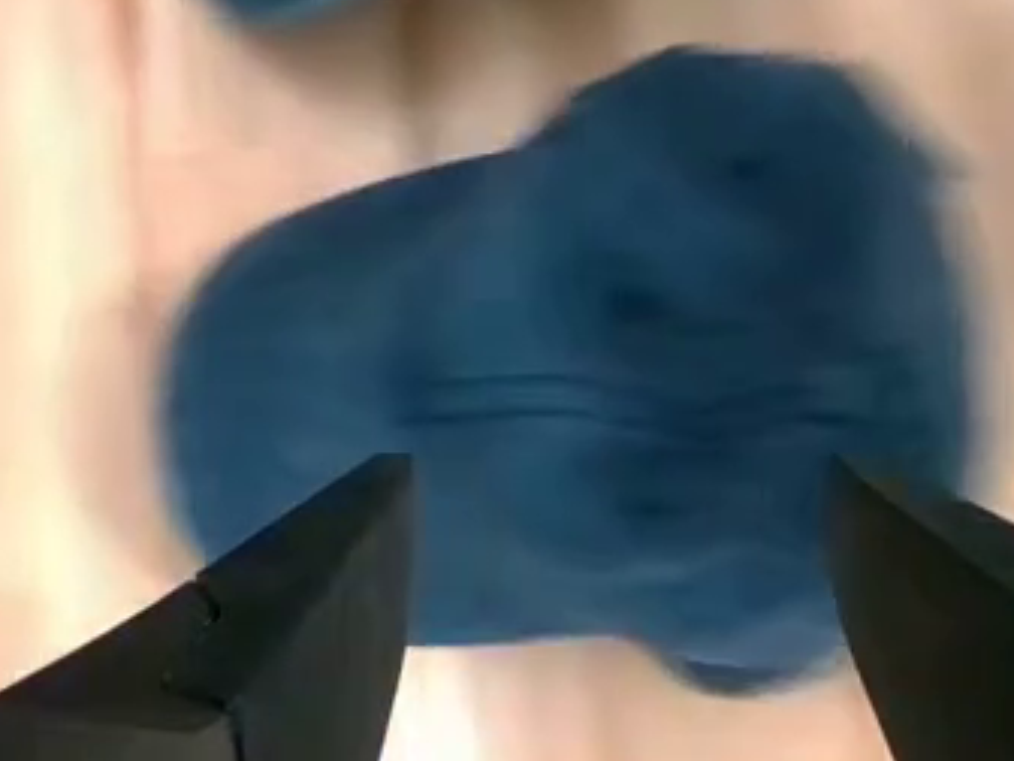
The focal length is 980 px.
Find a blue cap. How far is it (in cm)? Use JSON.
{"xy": [583, 366], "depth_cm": 28.7}
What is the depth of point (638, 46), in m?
0.36
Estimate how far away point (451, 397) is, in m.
0.28
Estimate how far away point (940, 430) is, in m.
0.26
